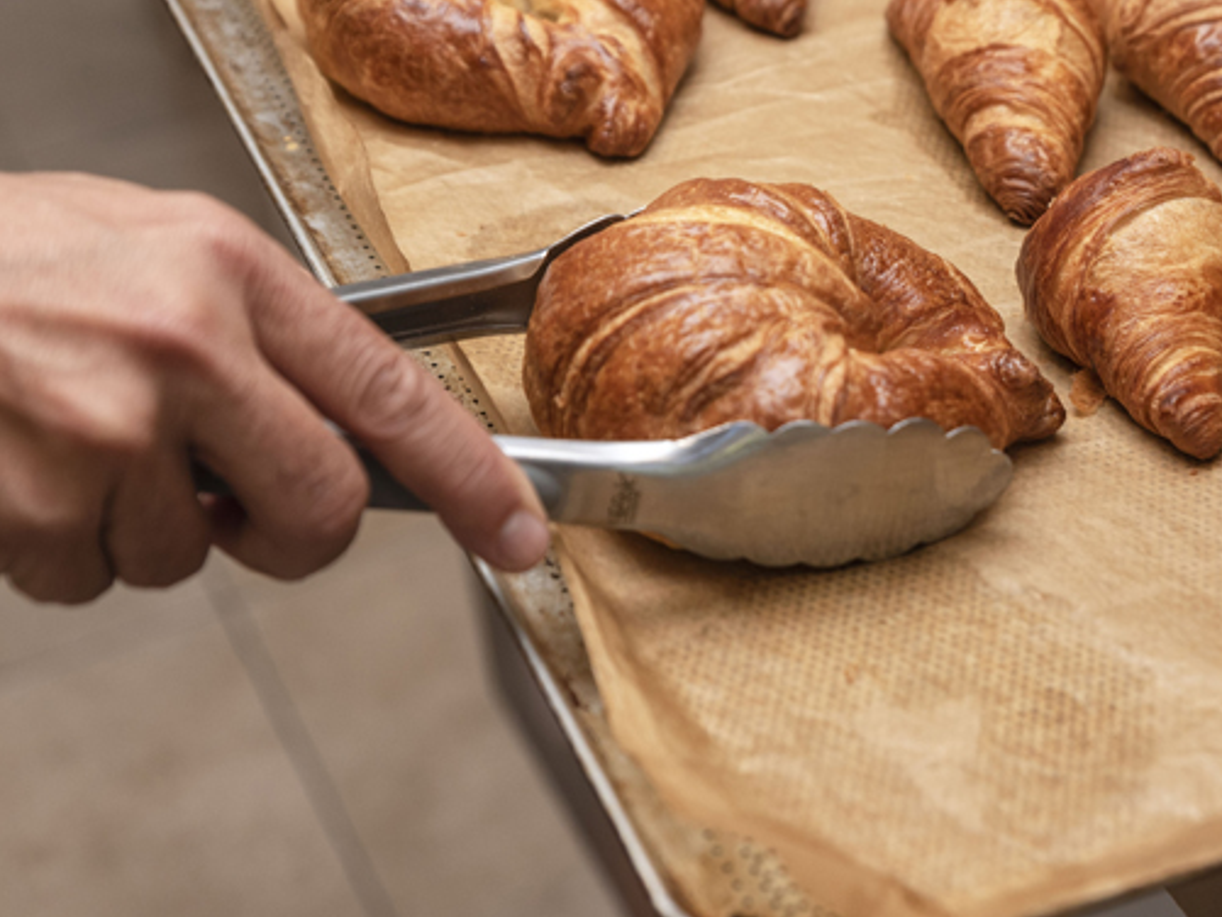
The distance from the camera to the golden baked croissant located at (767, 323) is 62 cm.
